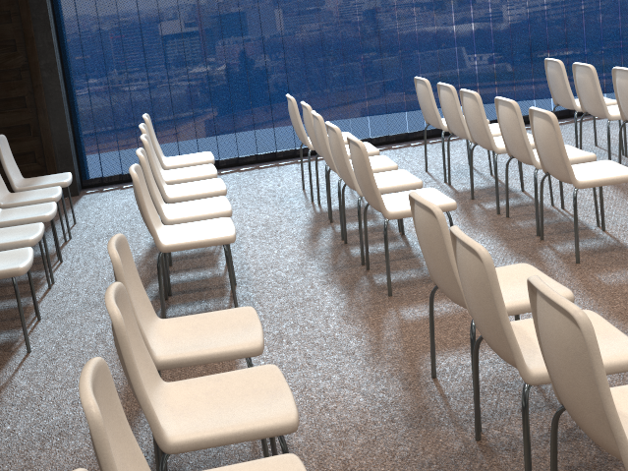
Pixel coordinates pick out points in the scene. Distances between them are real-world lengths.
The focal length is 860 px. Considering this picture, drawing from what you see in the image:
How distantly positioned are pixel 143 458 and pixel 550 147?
3.47m

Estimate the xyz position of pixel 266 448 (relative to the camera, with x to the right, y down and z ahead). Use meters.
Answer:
(-0.18, 0.81, 3.38)

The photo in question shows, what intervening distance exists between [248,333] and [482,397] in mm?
1045

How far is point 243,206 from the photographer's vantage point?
7.45 metres

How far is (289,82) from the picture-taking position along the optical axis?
8.92 meters

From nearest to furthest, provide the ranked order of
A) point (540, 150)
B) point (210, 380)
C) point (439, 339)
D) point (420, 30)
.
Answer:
point (210, 380) < point (439, 339) < point (540, 150) < point (420, 30)

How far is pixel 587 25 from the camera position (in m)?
9.31

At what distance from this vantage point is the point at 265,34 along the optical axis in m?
8.76

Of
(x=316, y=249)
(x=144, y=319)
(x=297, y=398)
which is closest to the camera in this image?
(x=144, y=319)

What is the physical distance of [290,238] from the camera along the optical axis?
6.33m

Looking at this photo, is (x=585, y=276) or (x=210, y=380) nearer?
(x=210, y=380)

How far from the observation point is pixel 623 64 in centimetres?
949

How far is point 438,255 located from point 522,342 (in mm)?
482

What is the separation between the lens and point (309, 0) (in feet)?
28.7

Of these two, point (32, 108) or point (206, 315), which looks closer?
point (206, 315)

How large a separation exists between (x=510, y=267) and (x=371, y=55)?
557 cm

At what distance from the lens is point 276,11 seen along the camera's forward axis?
874 centimetres

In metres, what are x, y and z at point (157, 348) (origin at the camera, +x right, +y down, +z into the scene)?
(-0.61, 0.44, 3.39)

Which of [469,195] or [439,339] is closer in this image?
[439,339]

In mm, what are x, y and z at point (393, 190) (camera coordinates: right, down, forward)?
(504, -291, 5520)

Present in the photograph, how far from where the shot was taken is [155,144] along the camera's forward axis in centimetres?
703

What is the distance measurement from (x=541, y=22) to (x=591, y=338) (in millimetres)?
7676

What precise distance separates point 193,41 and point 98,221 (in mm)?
2299
